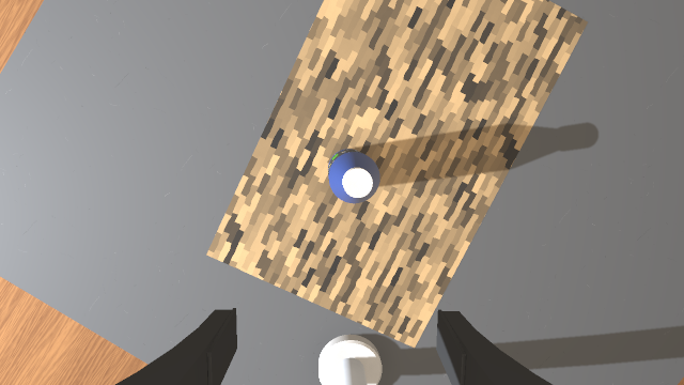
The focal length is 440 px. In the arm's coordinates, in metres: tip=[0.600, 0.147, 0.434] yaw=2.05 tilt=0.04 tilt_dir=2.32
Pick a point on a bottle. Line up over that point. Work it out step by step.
Bottle: at (353, 175)
Where the gripper would land: (326, 181)
Error right in the picture ≈ 0.025 m
Error up in the picture ≈ 0.023 m
Picture right, in the arm's axes = (cos(yaw), sin(yaw)) = (cos(2.05), sin(2.05)) = (-0.461, 0.887)
Picture up, in the arm's axes = (-sin(yaw), cos(yaw)) = (-0.887, -0.461)
Move = error right × picture right + error up × picture up = 0.025 × (-0.461, 0.887) + 0.023 × (-0.887, -0.461) = (-0.032, 0.012) m
Target = tip + move = (0.600, 0.147) + (-0.032, 0.012) = (0.568, 0.159) m
Distance to move = √((-0.032)² + 0.012²) = 0.034 m
Already lined up (within 0.02 m)? 0.034 ≥ 0.02, so no
